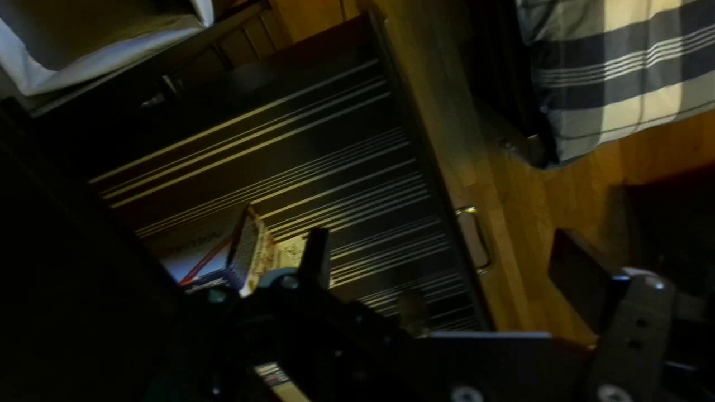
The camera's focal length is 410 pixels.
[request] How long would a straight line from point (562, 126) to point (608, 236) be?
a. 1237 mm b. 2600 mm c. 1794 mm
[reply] a
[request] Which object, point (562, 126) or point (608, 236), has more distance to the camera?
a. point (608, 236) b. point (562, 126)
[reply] a
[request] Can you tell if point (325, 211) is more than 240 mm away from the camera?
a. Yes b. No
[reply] a
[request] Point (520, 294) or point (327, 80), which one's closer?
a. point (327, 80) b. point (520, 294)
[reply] a
